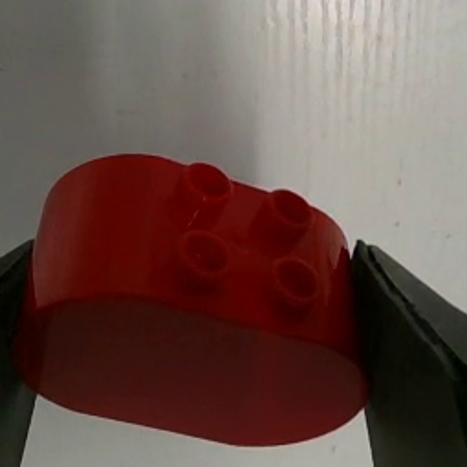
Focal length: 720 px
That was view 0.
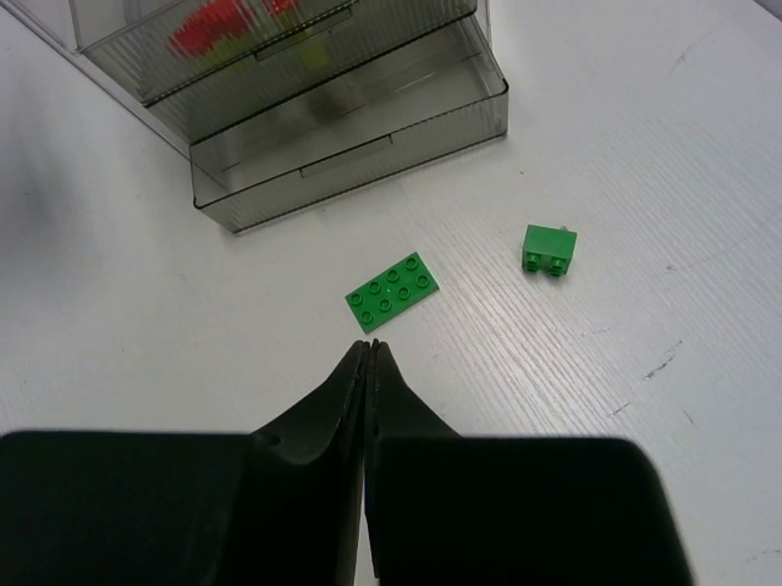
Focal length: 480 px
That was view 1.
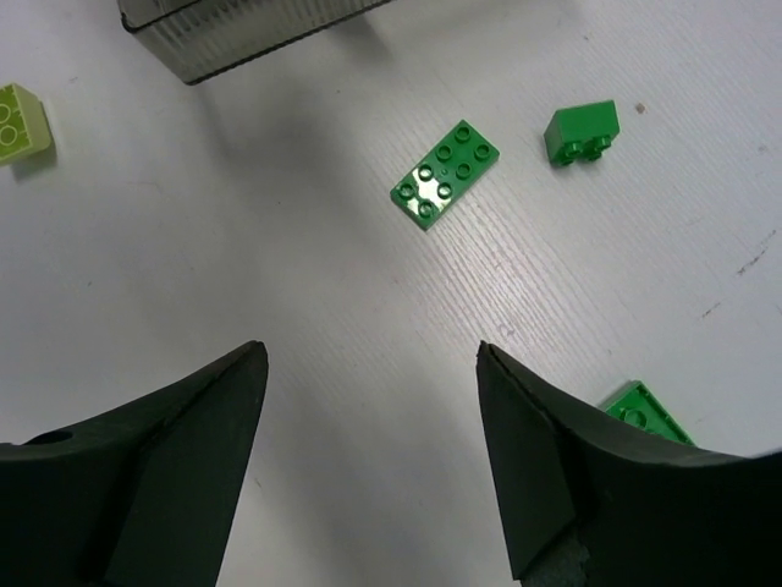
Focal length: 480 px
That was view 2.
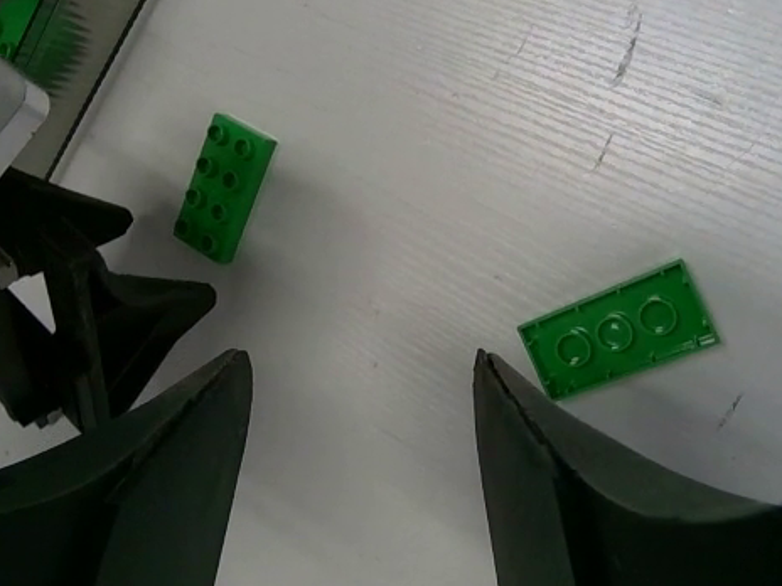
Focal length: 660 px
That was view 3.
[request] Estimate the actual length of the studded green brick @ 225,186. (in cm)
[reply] Approx. 6.4 cm
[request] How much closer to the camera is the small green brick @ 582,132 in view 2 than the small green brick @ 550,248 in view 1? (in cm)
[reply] 4.9 cm
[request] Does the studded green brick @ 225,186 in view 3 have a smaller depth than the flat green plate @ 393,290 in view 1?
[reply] Yep
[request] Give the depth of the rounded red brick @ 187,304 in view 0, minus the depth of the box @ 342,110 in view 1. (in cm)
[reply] -30.5 cm
